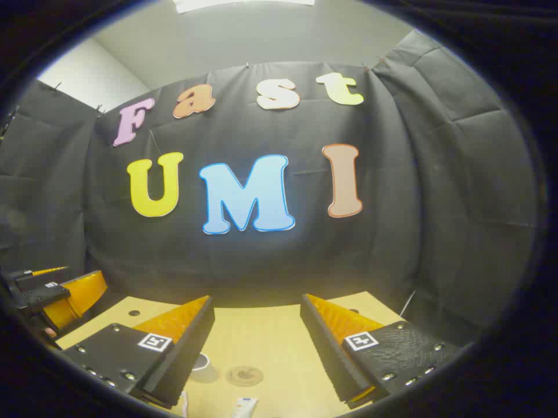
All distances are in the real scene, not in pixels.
What is the direct line distance between pixel <220, 204> and pixel <314, 289>? -> approximately 0.556 metres
the depth at pixel <220, 204>? -> approximately 0.713 metres
Give me the range from the camera to pixel <314, 289>. -> approximately 0.704 metres
Need depth of pixel <117, 189> from the camera. -> approximately 0.670 metres
Depth to pixel <186, 178>, please. -> approximately 0.717 metres
Range to pixel <255, 315>? -> approximately 0.586 metres
